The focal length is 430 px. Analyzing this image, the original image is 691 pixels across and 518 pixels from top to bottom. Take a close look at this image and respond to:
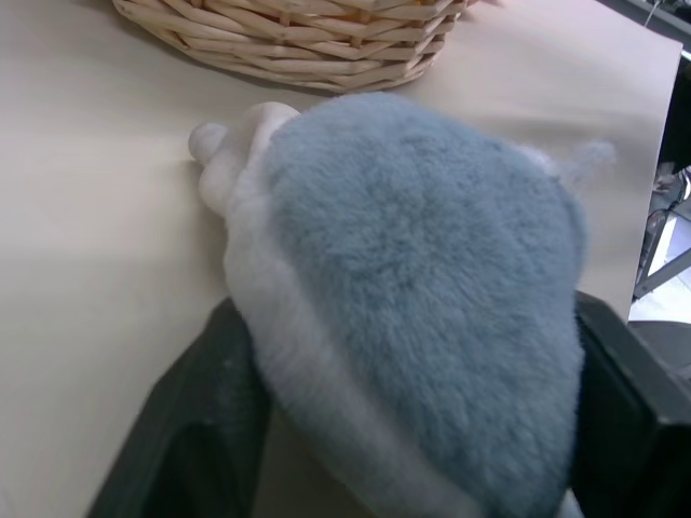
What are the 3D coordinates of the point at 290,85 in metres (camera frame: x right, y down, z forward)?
(-0.025, -0.081, 0.196)

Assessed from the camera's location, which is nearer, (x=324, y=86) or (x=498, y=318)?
(x=498, y=318)

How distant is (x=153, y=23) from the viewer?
179 mm

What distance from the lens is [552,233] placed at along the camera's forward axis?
0.07m

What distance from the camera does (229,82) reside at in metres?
0.18

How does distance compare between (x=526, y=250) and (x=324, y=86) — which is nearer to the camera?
(x=526, y=250)

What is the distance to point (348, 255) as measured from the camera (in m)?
0.06

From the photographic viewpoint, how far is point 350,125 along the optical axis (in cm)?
7.5

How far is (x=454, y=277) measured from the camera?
0.06 m

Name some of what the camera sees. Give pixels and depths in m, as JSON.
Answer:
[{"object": "plush mouse", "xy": [409, 313], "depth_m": 0.060}]

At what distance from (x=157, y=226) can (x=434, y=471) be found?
0.10 meters

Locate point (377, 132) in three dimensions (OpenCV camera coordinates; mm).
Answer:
(5, -22, 73)

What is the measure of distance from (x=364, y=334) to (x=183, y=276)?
2.98 inches

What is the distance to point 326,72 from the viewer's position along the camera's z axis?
18.5cm

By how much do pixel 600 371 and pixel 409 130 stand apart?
0.05m

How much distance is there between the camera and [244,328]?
71mm

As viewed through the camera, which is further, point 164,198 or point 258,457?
point 164,198

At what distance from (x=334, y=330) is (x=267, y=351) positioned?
0.01 metres
